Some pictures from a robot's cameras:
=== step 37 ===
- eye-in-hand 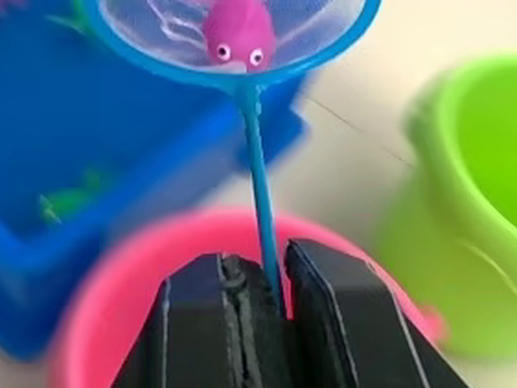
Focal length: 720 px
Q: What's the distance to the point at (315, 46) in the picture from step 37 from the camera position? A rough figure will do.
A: ~173 millimetres
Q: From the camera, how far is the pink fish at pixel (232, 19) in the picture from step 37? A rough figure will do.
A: ~178 millimetres
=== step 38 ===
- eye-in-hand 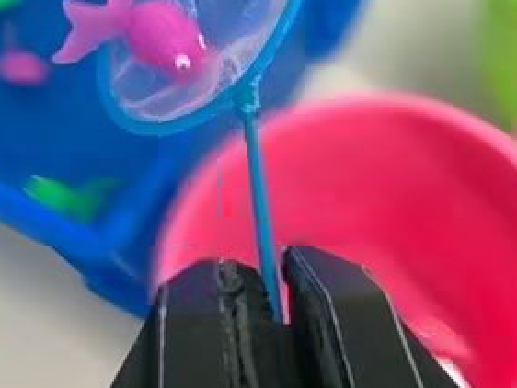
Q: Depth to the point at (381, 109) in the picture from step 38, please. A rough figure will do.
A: ~216 millimetres
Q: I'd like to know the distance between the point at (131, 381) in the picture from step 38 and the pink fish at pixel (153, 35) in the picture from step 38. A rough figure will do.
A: ~143 millimetres
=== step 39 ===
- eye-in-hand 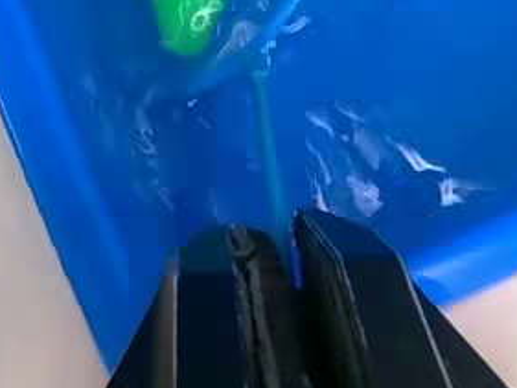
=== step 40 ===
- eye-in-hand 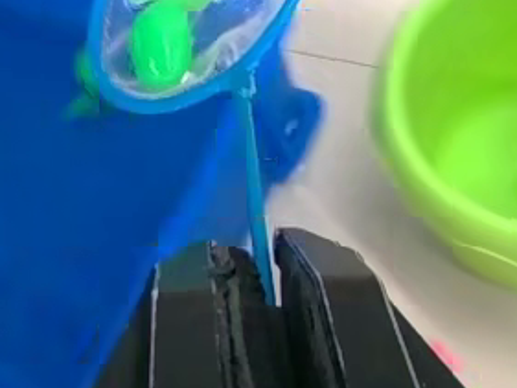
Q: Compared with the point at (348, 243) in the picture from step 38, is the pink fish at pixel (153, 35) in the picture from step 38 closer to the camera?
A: yes
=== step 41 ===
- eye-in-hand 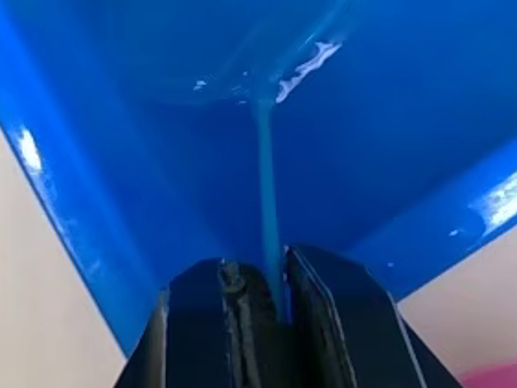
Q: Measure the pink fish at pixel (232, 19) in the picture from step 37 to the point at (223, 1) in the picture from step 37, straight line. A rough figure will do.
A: ~6 millimetres
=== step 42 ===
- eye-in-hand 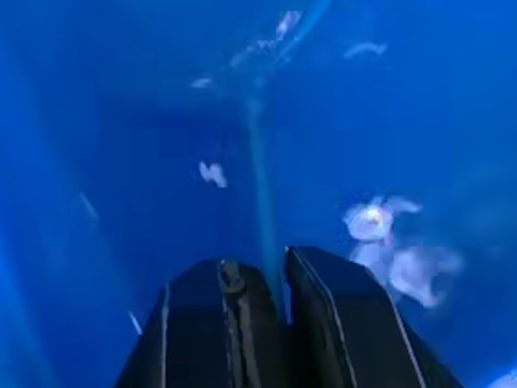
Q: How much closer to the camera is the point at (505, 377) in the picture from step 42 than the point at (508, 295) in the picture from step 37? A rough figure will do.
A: 177 millimetres
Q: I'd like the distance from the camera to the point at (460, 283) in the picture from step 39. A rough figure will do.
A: ~112 millimetres
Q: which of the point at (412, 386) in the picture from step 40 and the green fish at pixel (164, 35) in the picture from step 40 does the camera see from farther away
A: the green fish at pixel (164, 35) in the picture from step 40
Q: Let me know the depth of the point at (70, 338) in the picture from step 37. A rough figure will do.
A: ~223 millimetres
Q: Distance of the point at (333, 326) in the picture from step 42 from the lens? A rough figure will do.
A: ~69 millimetres
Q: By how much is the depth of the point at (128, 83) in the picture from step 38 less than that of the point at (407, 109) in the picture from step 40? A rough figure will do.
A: 50 millimetres
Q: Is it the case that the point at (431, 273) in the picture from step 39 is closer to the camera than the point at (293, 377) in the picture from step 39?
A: no
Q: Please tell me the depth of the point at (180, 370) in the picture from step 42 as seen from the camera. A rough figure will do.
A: ~64 millimetres
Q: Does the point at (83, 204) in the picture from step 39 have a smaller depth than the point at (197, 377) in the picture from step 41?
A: no
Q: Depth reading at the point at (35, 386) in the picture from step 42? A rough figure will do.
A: ~88 millimetres
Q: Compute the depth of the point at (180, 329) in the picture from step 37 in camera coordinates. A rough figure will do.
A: ~69 millimetres
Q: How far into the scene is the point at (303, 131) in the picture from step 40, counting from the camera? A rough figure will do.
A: ~317 millimetres
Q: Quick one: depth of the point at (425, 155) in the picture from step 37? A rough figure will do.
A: ~272 millimetres
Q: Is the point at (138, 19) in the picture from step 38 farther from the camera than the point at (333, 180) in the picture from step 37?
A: no
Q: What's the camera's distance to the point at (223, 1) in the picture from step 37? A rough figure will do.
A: ~181 millimetres
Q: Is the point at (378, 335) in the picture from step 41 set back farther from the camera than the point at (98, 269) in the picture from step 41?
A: no
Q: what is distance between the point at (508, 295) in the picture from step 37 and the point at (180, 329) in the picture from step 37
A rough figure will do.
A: ~231 millimetres
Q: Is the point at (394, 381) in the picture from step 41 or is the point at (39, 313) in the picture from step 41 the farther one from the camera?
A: the point at (39, 313) in the picture from step 41
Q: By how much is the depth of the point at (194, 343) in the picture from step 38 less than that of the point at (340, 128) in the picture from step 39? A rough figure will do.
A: 94 millimetres
